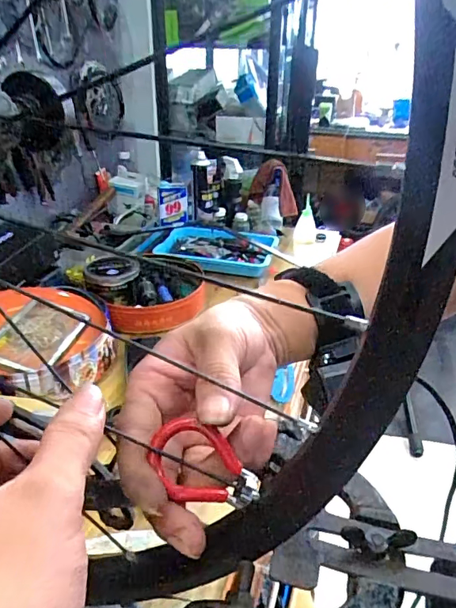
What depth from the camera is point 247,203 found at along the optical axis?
1546 millimetres

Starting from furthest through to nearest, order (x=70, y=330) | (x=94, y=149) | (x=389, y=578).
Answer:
(x=94, y=149), (x=70, y=330), (x=389, y=578)

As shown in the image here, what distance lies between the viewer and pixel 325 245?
5.095 feet

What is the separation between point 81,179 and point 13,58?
37.1cm

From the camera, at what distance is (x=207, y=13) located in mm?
1342

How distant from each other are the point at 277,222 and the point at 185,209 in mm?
308

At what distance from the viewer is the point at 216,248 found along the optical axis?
132.9 centimetres

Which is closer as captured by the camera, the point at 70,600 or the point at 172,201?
the point at 70,600

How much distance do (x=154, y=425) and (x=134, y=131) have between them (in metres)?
1.416

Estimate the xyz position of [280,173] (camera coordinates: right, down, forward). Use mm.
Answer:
(173, -428, 1539)

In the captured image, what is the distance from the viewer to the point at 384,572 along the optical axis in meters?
0.207

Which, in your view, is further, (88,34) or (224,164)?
(224,164)

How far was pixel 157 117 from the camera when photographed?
4.870 ft

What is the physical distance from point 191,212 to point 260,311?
1189mm

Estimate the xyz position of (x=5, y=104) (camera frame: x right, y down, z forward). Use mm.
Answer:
(-504, -454, 1063)

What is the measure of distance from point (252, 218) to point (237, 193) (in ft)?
0.317

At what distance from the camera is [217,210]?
1474 millimetres

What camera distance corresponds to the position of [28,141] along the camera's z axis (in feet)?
3.791

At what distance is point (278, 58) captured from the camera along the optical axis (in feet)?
6.082

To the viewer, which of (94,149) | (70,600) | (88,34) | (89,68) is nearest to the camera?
(70,600)

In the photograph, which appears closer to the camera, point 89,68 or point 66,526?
point 66,526

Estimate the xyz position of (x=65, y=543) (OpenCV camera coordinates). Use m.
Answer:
(-0.052, 0.077, 0.150)

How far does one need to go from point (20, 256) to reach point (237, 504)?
39.99 inches
